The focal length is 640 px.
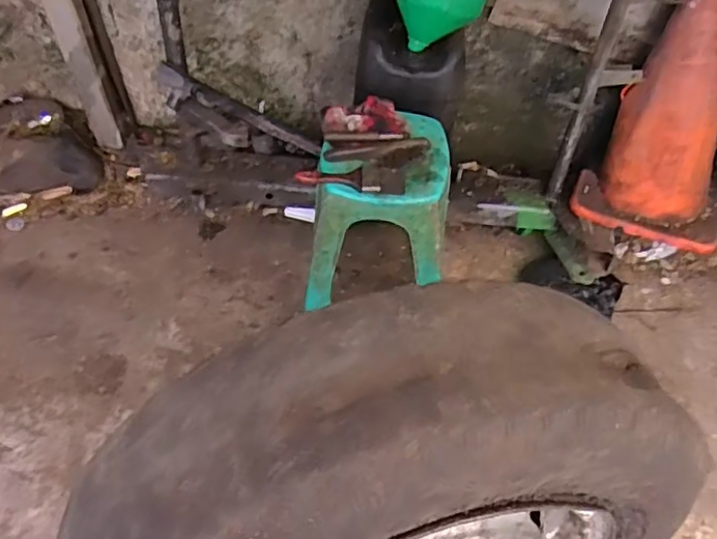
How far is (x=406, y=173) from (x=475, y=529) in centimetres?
83.8

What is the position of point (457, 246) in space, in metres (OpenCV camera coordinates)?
(0.254, -0.060, 1.651)

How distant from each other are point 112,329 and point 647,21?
138.1 centimetres

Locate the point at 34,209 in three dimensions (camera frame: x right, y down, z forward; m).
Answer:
(-0.827, -0.152, 1.641)

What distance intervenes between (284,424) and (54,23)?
1404 millimetres

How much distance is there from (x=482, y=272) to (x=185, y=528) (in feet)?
4.38

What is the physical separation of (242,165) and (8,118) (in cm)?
61.8

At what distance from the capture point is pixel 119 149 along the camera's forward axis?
1674mm

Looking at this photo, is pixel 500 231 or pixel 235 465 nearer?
pixel 235 465

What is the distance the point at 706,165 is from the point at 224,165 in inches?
44.20

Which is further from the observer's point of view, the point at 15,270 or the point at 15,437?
the point at 15,270

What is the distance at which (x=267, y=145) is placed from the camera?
1.62 m

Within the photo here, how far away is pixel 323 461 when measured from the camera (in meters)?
0.32

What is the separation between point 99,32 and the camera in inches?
58.31

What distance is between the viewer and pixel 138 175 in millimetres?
1694

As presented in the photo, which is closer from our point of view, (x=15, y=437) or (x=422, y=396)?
(x=422, y=396)

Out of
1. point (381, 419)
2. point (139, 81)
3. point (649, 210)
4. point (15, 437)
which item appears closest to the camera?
point (381, 419)

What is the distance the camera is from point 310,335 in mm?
380

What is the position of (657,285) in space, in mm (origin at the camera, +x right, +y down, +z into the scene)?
(728, 39, 1565)

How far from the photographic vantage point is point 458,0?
3.817ft

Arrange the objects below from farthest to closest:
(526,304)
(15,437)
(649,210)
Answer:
(649,210)
(15,437)
(526,304)

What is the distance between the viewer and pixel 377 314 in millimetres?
386

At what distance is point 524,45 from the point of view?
58.72 inches
